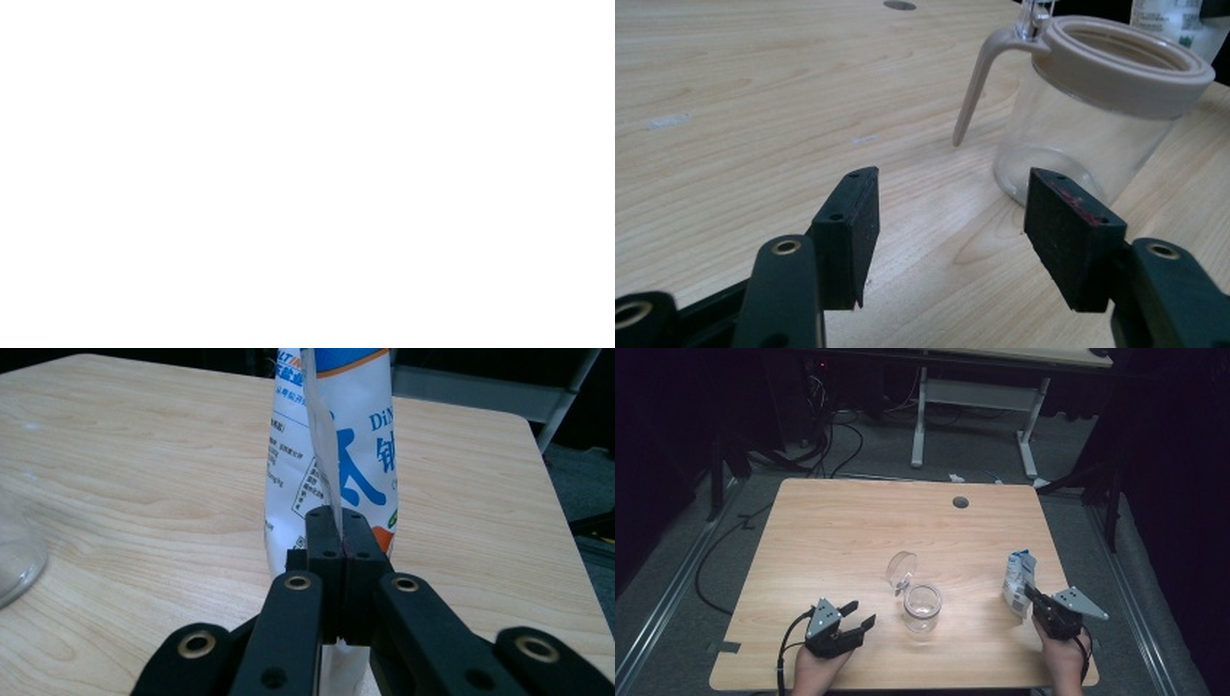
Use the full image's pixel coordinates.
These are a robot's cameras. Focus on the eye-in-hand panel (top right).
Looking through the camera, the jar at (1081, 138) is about 153 millimeters away.
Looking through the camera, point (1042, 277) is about 159 millimeters away.
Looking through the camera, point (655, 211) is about 156 millimeters away.
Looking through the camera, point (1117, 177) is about 165 millimeters away.
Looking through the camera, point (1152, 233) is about 191 millimeters away.
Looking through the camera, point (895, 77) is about 294 millimeters away.
